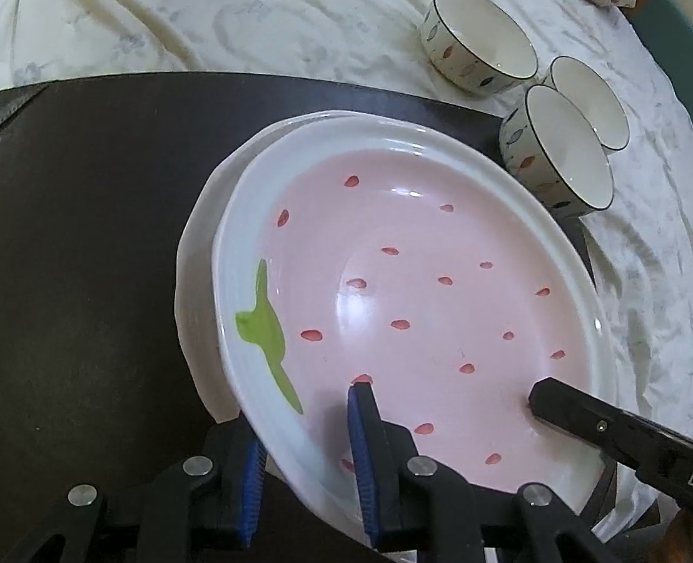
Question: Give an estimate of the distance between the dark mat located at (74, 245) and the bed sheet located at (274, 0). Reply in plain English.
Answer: Looks like 24.6 cm.

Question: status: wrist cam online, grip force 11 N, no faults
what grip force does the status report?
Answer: 11 N

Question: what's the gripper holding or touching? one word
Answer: Plate

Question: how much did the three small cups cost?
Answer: Can't tell from the photo.

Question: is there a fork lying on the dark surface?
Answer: No, there's no fork on the dark surface.

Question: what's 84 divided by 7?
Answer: 84 divided by 7 is 12.

